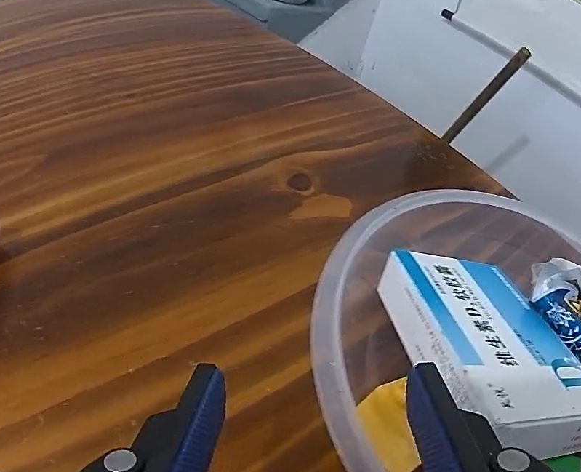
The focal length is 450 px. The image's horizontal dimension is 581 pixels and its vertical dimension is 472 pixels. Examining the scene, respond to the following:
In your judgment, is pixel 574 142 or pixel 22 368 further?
pixel 574 142

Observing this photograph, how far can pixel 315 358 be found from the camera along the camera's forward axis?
154 mm

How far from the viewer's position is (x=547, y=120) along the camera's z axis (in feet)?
3.283

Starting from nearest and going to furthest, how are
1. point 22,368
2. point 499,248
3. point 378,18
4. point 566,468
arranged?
point 566,468 → point 22,368 → point 499,248 → point 378,18

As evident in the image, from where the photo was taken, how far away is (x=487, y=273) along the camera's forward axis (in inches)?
8.11

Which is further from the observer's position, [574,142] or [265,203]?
[574,142]

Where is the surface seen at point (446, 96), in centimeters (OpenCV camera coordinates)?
(46.2, -42.5, 124.3)

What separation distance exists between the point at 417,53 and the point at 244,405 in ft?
4.382

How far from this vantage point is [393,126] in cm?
36.2

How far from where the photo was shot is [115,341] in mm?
178

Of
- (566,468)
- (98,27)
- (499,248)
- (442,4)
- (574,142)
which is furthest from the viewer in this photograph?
(442,4)

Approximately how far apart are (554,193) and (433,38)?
0.579 meters

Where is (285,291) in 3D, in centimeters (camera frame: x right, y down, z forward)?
(-0.3, 2.7, 21.6)

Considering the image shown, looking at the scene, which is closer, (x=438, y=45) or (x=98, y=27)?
(x=98, y=27)

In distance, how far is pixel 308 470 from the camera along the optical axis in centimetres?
15.3

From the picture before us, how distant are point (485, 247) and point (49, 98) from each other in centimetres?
33.7

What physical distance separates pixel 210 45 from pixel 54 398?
379 millimetres

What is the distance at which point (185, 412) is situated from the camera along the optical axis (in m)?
0.092

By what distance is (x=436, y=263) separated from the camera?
0.205 meters

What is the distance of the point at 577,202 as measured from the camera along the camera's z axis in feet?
3.271

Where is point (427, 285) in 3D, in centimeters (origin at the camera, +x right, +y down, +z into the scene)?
(5.8, 2.1, 18.4)

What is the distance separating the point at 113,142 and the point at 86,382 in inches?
6.77

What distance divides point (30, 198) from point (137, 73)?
17.8cm
